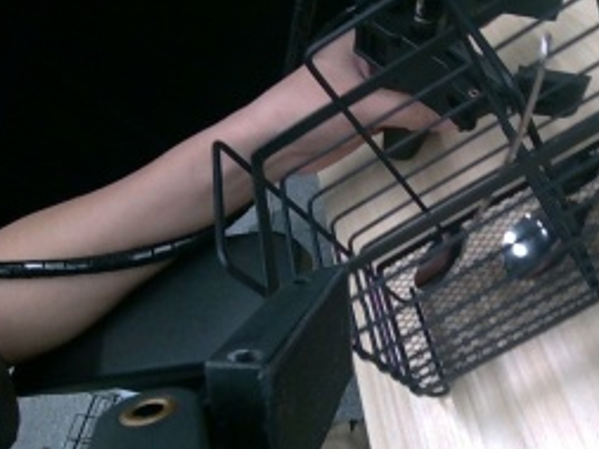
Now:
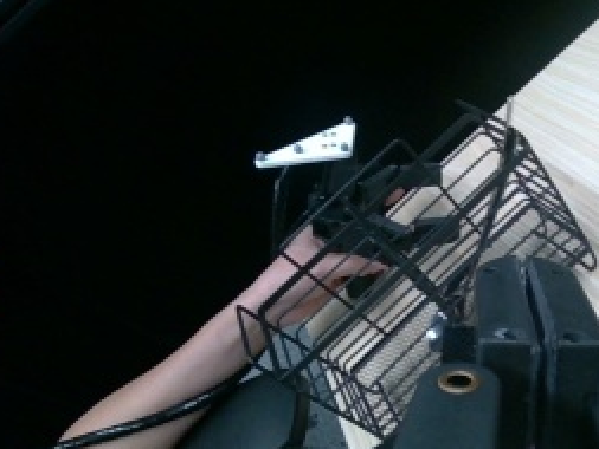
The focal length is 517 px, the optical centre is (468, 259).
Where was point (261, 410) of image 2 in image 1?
[240, 286]
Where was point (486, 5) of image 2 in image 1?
out of view
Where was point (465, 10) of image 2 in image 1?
out of view
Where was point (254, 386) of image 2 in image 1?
[239, 248]
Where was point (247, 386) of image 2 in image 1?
[225, 245]
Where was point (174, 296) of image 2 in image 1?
[163, 88]
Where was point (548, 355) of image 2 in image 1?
on the gripper
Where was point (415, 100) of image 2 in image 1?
out of view
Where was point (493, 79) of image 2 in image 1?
out of view
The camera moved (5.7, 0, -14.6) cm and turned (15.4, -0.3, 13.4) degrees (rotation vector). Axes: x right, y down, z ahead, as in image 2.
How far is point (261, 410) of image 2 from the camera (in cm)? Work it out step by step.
In image 1: (240, 286)
Lens distortion: small
Corrected for the turn = (240, 286) rotated by (-15.4, 0.3, -13.4) degrees = (258, 486)
Disparity in y = 486 − 410 = 76 px
Pixels from centre = 486 − 259 = 227 px
Depth = (focal length × move down − pixels from centre × move ahead) ÷ disparity = (517 × 0 − 227 × (-14.6)) ÷ 76 = (0 − (-3314.2)) ÷ 76 = 3314.2 ÷ 76 = 43.6 cm
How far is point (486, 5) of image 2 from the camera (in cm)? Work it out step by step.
In image 1: out of view, so can't triangulate
Depth by eye ≈ 111.0 cm
